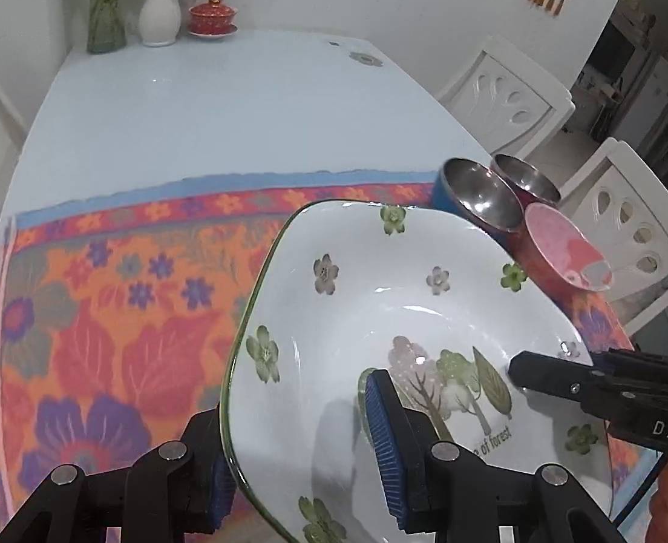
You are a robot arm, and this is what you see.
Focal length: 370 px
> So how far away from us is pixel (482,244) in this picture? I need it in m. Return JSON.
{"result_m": 0.193}
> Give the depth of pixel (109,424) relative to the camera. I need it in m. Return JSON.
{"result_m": 0.216}
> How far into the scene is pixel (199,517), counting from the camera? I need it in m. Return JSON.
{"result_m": 0.061}
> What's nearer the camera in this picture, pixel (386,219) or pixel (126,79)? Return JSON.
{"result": "pixel (386,219)"}
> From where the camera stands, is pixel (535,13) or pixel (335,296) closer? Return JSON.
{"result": "pixel (335,296)"}
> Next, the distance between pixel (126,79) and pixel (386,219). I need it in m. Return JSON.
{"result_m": 0.601}
